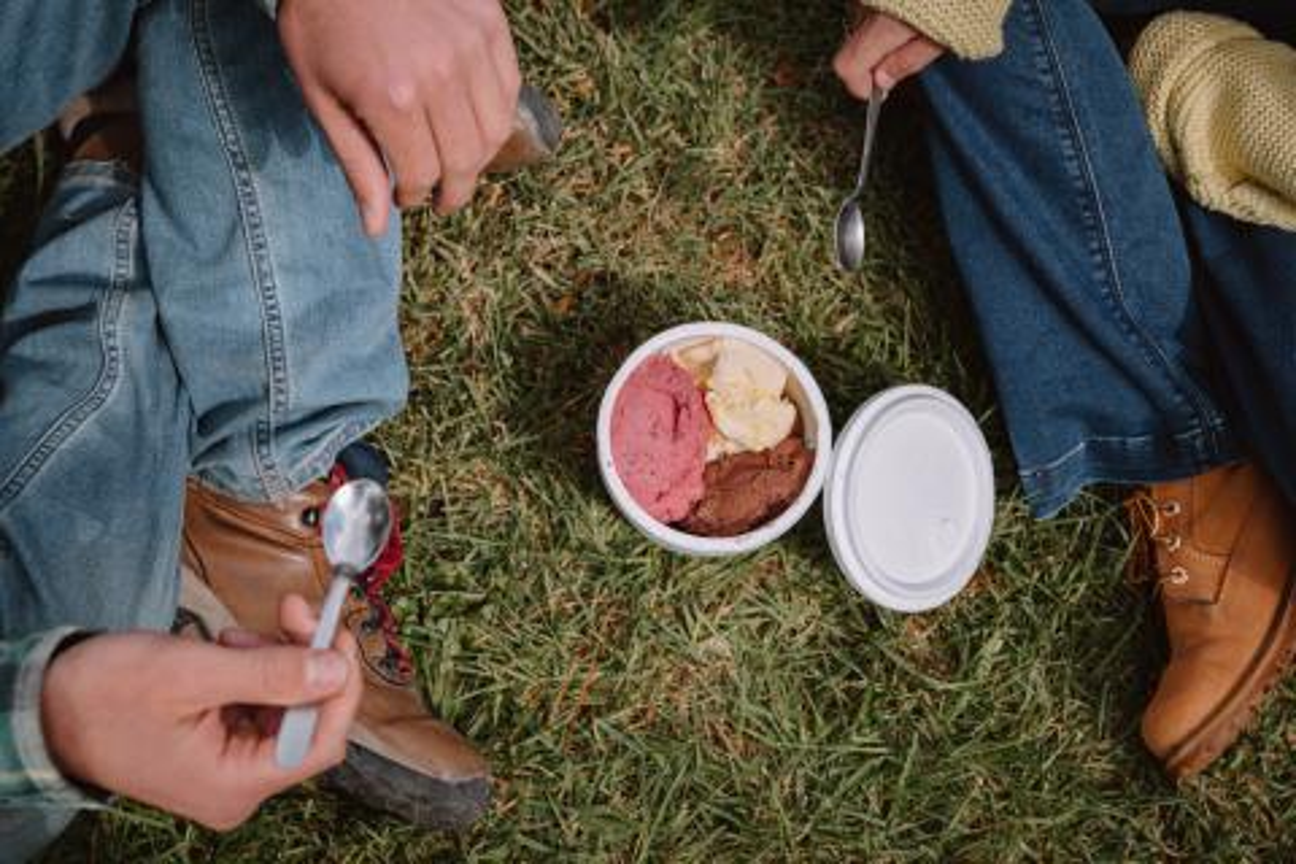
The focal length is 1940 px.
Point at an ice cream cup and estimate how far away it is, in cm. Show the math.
Pixel: (795, 392)
Endpoints: (635, 525), (800, 363)
Apparent size = sqrt((800 - 635)**2 + (525 - 363)**2) = 231 px
Physical size ~ 13.7 cm
Distance from the camera = focal length * physical size / apparent size = 1940 * 13.7 / 231 = 115.1 cm
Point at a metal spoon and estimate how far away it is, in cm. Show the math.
Pixel: (349, 562)
Endpoints: (287, 765), (371, 481)
Apparent size = sqrt((371 - 287)**2 + (765 - 481)**2) = 296 px
Physical size ~ 16.5 cm
Distance from the camera = focal length * physical size / apparent size = 1940 * 16.5 / 296 = 108.1 cm
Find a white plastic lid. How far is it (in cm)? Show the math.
Pixel: (911, 498)
Endpoints: (905, 611), (916, 387)
Apparent size = sqrt((916 - 905)**2 + (611 - 387)**2) = 224 px
Physical size ~ 13.8 cm
Distance from the camera = focal length * physical size / apparent size = 1940 * 13.8 / 224 = 119.5 cm
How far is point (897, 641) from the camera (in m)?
1.243
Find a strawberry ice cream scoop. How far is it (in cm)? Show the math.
Pixel: (662, 438)
Endpoints: (654, 357), (668, 522)
Apparent size = sqrt((668 - 654)**2 + (522 - 357)**2) = 166 px
Physical size ~ 9.7 cm
Distance from the camera = focal length * physical size / apparent size = 1940 * 9.7 / 166 = 113.4 cm
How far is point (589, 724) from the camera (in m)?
1.213
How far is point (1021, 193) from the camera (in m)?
1.183
